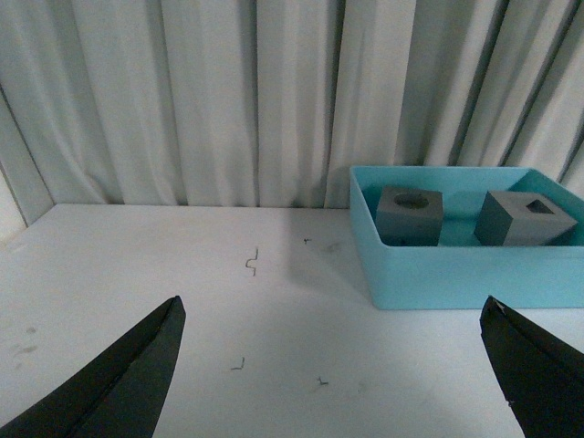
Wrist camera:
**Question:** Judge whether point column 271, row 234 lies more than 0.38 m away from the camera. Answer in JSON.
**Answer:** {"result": true}

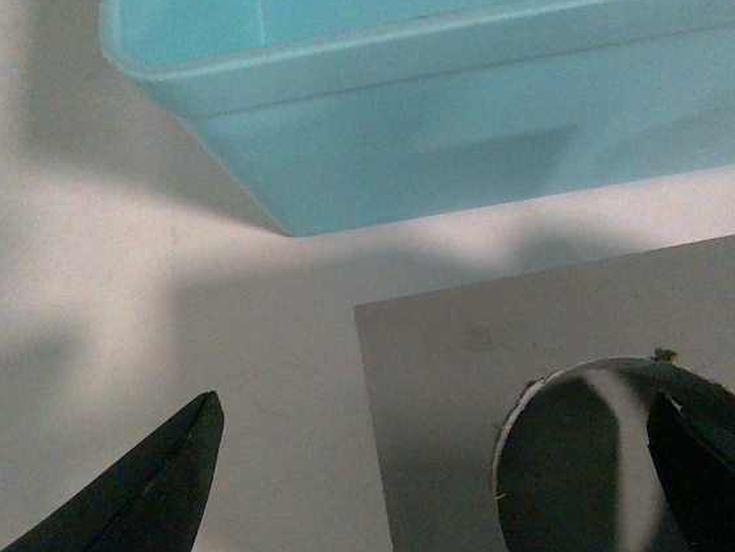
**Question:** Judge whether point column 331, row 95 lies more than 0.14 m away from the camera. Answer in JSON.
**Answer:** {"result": false}

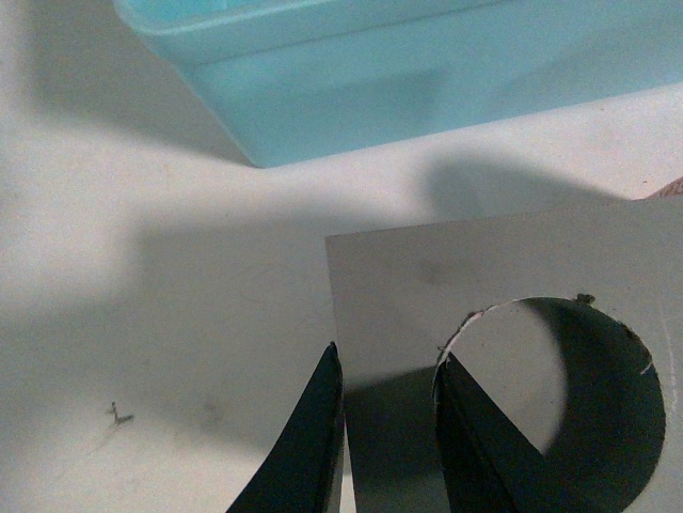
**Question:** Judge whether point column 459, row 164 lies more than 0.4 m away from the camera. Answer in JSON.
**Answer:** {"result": false}

